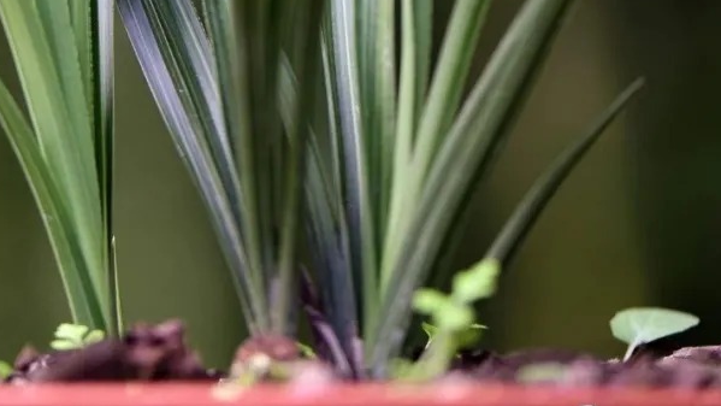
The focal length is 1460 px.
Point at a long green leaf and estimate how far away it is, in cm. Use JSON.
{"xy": [337, 12], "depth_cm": 35.9}
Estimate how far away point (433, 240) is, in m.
0.308
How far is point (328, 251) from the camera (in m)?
0.331
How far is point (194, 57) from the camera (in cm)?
35.1
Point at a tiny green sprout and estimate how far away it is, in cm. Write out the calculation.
Position in the image: (450, 321)
Edge pixels: (413, 380), (489, 258)
Apparent span = √((489 − 413)² + (380 − 258)²) = 144 px
Physical span ≈ 2.7 cm
Distance from the camera = focal length × physical span ÷ apparent span = 1460 × 2.7 ÷ 144 = 27.4 cm
